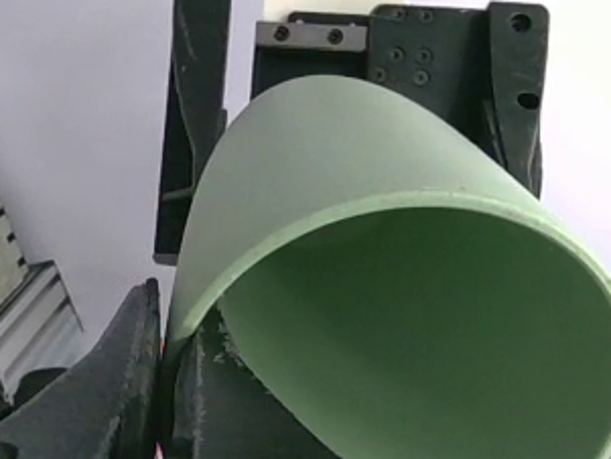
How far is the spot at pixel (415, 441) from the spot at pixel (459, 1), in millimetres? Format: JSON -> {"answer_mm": 661}
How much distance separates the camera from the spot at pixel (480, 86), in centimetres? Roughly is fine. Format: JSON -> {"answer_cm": 28}
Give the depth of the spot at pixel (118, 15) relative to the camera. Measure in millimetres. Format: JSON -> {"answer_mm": 764}
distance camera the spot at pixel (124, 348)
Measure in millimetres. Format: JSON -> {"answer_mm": 109}
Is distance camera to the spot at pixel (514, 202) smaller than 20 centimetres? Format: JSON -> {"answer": true}
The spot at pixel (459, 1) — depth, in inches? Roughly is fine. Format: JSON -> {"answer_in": 30}
